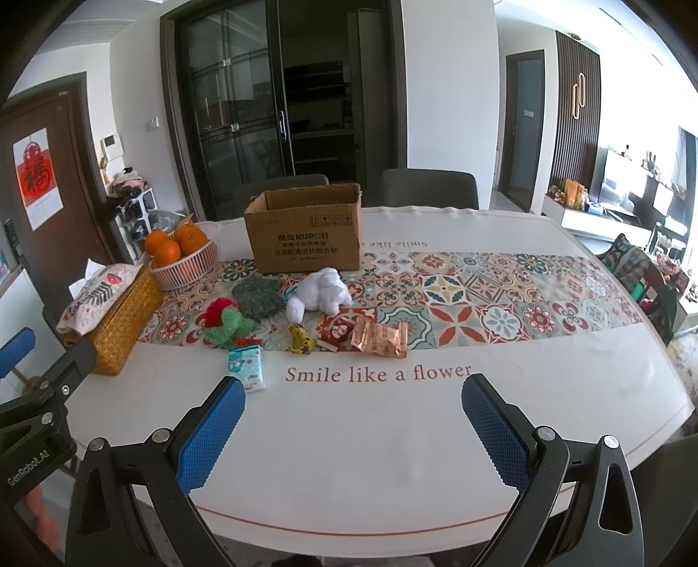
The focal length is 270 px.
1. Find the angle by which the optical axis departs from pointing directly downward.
53 degrees.
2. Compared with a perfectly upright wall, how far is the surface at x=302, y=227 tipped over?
0 degrees.
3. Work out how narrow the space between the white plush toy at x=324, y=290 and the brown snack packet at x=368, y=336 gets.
5 centimeters.
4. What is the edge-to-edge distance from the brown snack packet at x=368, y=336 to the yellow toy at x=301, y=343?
6 centimeters.
